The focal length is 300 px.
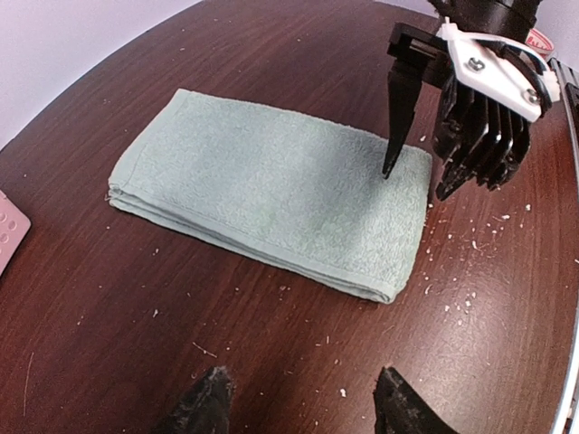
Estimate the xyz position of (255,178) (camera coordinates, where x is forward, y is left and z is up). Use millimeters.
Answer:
(221, 31, 35)

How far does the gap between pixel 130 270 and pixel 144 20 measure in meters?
0.534

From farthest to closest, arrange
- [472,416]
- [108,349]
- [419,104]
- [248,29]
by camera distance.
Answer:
1. [248,29]
2. [419,104]
3. [108,349]
4. [472,416]

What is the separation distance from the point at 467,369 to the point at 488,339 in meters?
0.026

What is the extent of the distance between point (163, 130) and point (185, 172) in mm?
61

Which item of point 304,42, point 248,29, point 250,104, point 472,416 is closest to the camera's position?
point 472,416

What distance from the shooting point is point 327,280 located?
18.3 centimetres

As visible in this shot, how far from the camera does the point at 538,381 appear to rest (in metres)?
0.146

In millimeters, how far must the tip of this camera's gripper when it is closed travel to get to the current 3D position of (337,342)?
86

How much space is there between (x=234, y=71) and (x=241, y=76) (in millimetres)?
16

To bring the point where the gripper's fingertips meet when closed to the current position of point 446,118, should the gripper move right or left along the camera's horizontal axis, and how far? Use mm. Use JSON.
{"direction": "right", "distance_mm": 50}

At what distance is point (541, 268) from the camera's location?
0.613 feet

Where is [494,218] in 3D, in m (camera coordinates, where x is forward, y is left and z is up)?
(0.212, -0.160, 0.007)

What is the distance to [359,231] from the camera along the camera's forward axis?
19.4 centimetres

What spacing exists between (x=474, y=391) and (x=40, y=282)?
34.4cm

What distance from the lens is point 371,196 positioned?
8.23 inches

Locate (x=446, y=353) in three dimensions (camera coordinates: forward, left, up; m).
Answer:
(0.165, -0.094, -0.080)

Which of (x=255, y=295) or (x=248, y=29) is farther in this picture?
(x=248, y=29)

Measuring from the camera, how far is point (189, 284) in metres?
0.196

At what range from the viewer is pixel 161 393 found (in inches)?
6.24

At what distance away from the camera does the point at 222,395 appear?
88 mm

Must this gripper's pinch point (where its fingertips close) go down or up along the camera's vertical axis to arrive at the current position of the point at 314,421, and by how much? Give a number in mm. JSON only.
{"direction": "down", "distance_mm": 59}

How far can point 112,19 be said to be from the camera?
0.395m

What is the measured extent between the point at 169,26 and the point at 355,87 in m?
0.390

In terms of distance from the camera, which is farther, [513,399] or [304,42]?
[304,42]

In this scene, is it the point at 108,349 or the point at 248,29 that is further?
the point at 248,29

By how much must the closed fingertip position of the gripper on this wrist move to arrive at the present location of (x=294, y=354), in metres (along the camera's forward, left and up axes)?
(0.078, 0.003, -0.024)
